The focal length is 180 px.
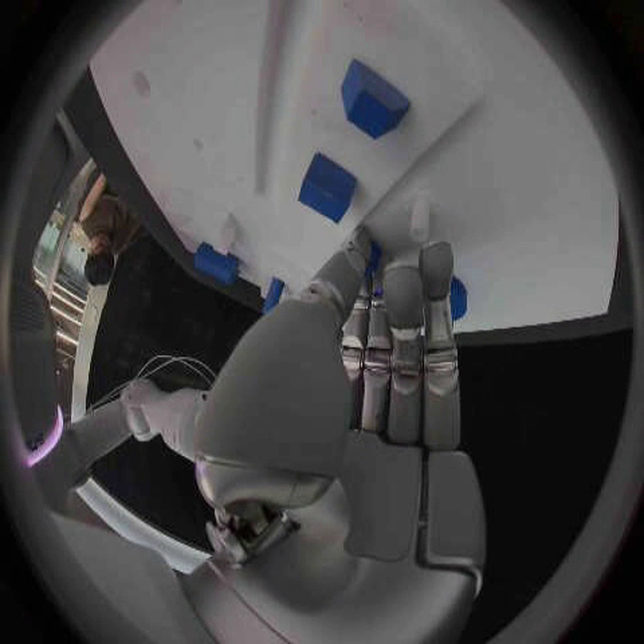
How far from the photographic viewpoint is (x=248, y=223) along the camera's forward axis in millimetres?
149

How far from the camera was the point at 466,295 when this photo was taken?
0.12 m

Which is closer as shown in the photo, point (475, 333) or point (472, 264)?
point (472, 264)

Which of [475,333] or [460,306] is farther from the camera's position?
[475,333]

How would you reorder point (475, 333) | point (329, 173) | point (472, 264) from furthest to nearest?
point (475, 333), point (472, 264), point (329, 173)

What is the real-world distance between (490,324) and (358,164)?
17.8 centimetres

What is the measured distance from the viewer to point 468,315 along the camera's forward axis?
149mm

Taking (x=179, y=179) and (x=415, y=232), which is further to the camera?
(x=179, y=179)

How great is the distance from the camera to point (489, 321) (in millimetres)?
140

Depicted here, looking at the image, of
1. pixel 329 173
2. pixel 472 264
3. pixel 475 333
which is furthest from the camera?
pixel 475 333

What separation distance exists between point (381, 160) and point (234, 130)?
0.07m

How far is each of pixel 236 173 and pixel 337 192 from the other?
71 millimetres

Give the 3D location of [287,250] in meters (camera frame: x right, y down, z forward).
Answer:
(-0.036, -0.055, 0.167)

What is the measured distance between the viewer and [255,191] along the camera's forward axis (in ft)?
0.34

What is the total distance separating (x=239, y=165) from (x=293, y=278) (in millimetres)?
117

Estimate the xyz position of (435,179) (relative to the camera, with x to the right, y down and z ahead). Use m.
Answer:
(0.050, -0.052, 0.066)

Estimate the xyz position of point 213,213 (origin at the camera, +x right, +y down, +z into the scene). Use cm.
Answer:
(-10.5, -8.1, 14.2)

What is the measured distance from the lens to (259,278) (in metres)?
0.27

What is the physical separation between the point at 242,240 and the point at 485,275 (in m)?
0.22

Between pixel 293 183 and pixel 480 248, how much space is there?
0.12 m

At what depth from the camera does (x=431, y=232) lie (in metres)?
0.09

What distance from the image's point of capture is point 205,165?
0.09 m

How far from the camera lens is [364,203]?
8.7 cm
